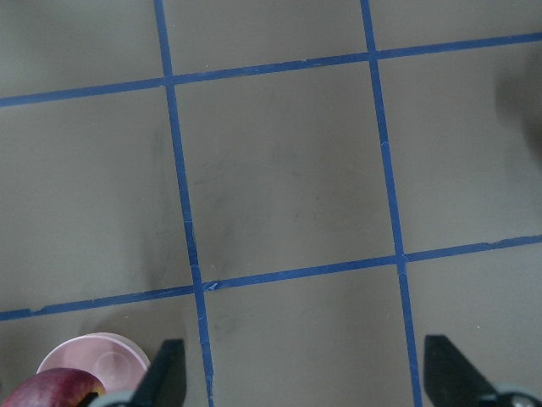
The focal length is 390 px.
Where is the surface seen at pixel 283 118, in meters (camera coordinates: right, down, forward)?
(0.008, -0.095, 0.450)

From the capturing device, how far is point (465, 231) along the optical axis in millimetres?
460

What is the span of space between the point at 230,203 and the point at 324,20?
236 mm

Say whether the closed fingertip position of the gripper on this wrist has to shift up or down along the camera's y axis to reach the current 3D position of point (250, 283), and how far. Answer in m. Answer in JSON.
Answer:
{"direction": "down", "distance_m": 0.035}

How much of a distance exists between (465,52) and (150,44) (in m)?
0.365

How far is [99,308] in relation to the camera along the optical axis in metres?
0.442

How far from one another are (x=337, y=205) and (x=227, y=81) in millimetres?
190

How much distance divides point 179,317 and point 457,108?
1.325ft

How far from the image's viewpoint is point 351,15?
17.79 inches

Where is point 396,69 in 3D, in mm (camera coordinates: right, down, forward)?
(140, -152, 455)

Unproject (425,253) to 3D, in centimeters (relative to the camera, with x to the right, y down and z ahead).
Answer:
(17.5, 6.2, 45.9)

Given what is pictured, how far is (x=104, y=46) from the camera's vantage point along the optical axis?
44.0 centimetres

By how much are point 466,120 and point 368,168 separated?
12.9 centimetres

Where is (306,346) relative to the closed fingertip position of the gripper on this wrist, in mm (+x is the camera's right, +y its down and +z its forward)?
(24, 108, 293)

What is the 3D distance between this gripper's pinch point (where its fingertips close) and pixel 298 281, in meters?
0.295

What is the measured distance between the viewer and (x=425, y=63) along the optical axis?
45.6cm

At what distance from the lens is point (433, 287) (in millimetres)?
459

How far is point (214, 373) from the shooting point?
0.448m

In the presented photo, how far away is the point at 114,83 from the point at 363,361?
0.428m

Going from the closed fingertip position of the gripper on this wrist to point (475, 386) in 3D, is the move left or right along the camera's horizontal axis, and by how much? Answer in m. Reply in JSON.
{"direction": "right", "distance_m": 0.046}

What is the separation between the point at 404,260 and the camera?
0.457 m

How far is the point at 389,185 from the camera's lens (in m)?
0.456
